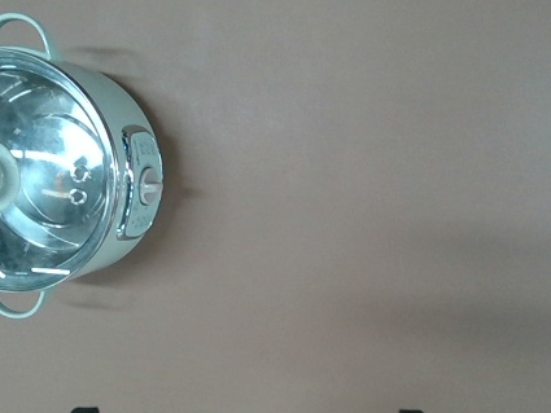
[request] Work out how far point (154, 124) is from point (412, 119). Answer in centimeters. Just the number.
[reply] 30.5
[request] In this picture, how far from the camera is point (196, 82)? Answer in centimeters. Just the number.
[reply] 60.9
[request] How far does the camera sit from point (154, 124)? Answer in centimeters. Just the number.
[reply] 62.0
[request] How far away does point (280, 205) sit from the point where this was shot? Answer in centimeters. Just the number.
[reply] 60.8
[request] Range to point (131, 332)? Answer in centimeters. Just the number.
[reply] 64.9
[request] If I'm looking through this camera, how far away is point (130, 279)? Answer in centimeters. Just the number.
[reply] 64.2
[request] how far apart point (280, 205) and point (355, 176)
Answer in centimeters. Just the number.
[reply] 9.5
